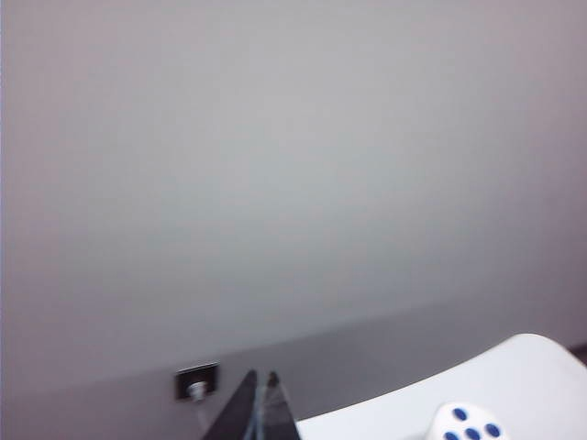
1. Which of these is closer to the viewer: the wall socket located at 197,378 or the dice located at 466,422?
The dice.
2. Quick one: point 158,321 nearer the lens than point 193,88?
No.
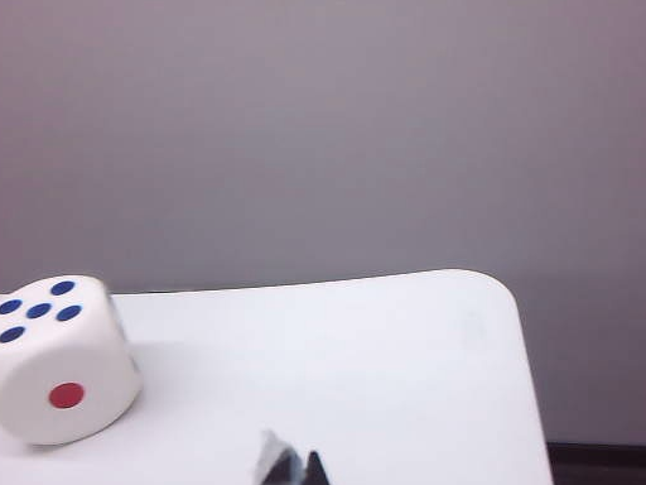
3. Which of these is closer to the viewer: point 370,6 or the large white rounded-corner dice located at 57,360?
The large white rounded-corner dice located at 57,360.
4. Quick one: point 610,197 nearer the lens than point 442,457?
No.
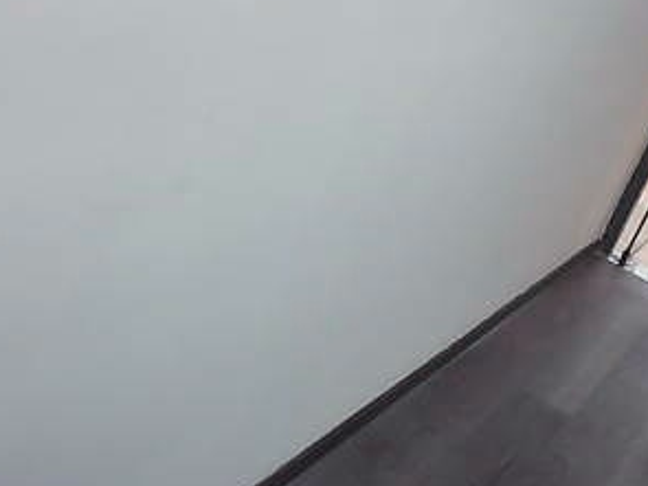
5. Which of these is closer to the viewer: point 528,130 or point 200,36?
Point 200,36.
